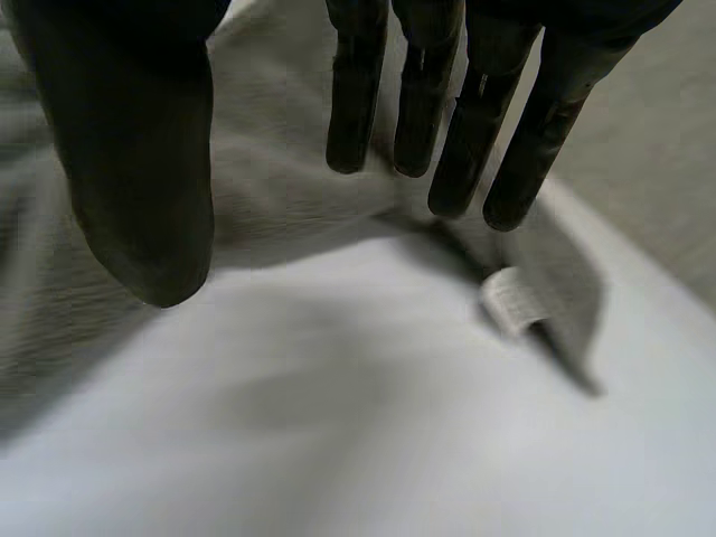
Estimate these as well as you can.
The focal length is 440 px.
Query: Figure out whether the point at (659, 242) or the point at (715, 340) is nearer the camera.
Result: The point at (715, 340).
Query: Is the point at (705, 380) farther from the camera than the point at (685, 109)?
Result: No.
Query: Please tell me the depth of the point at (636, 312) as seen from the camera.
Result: 48.0 centimeters.
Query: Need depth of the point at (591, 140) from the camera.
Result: 68.8 centimeters.
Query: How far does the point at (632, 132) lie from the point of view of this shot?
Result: 64.2 centimeters.
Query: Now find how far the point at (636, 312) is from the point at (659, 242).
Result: 20.1 centimeters.
